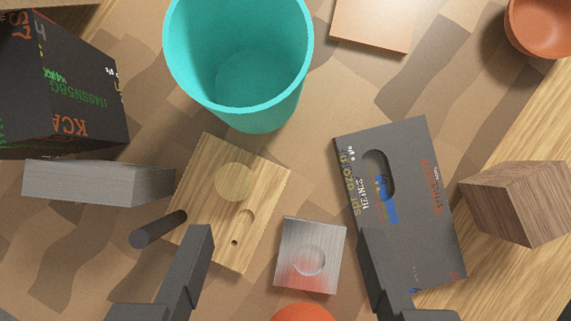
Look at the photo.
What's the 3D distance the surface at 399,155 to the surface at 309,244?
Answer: 11 centimetres
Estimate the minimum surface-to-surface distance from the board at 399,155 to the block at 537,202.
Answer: 2 centimetres
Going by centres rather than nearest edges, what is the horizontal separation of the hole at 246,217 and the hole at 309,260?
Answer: 7 centimetres
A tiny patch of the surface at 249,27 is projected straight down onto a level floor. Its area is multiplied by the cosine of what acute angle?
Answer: 90°
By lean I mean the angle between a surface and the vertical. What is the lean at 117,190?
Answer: 90°
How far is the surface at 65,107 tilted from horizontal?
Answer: 90°
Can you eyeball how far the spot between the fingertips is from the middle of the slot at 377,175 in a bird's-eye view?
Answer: 9 centimetres
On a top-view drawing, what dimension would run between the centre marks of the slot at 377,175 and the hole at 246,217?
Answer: 12 centimetres
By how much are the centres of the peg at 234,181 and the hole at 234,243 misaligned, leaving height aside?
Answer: 5 centimetres
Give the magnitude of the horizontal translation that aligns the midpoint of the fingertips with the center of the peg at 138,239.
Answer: 9 centimetres
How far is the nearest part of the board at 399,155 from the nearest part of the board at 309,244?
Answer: 1 centimetre
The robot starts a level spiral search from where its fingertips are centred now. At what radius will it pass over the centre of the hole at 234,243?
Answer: 5 centimetres
